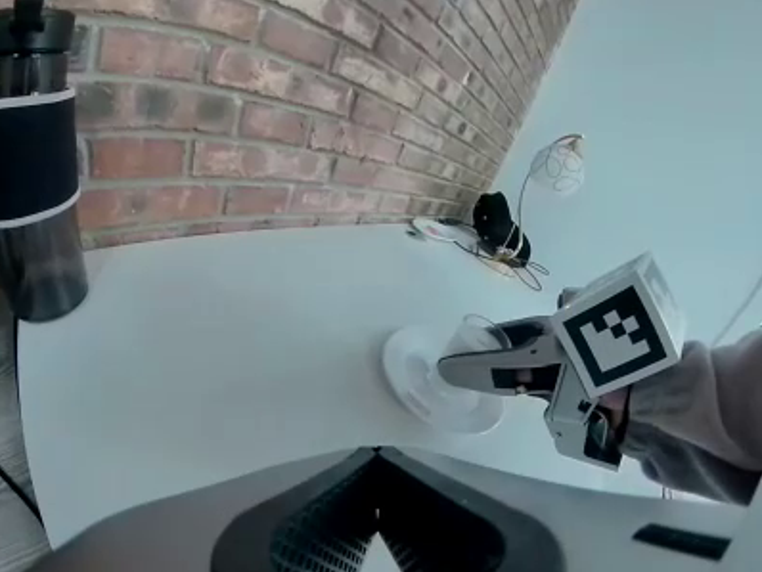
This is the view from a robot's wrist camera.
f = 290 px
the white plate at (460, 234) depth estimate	89.5 cm
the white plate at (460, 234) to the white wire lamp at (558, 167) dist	37.2 cm
